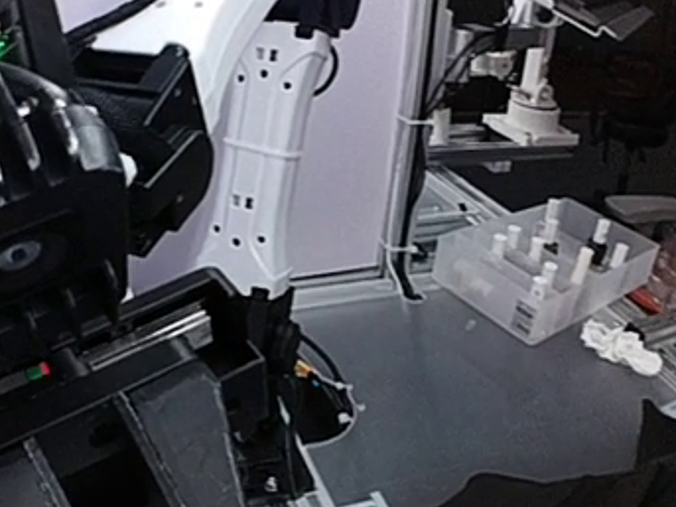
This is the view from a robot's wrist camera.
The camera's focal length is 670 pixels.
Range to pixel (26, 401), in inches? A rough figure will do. 5 inches
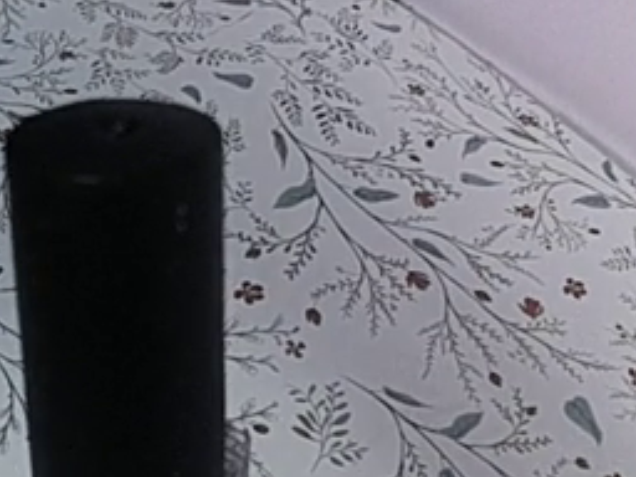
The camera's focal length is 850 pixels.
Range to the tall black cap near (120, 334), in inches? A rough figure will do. 2 inches
